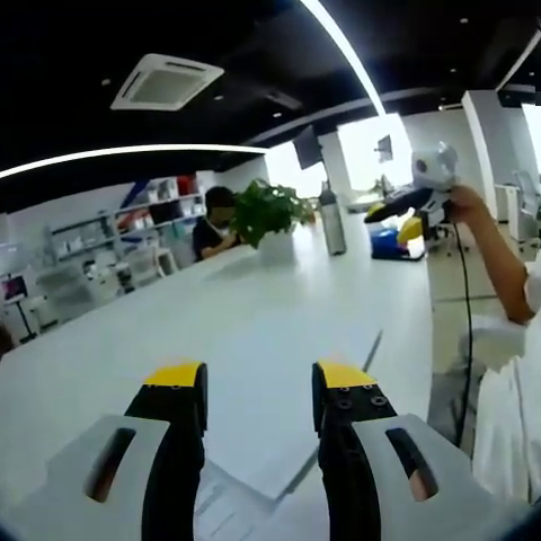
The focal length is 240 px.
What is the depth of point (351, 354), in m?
0.301
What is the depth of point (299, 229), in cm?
180.8
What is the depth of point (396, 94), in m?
3.351
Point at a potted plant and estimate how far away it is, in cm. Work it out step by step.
Pixel: (269, 211)
Endpoints: (255, 247), (284, 187)
Size in the image = √((284 - 255)² + (247 - 187)²) = 67 px
Physical size ≈ 25.3 cm
Depth = focal length × physical size / size in the image = 240 × 25.3 / 67 = 90.6 cm
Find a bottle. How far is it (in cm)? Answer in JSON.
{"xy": [327, 200], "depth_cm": 80.2}
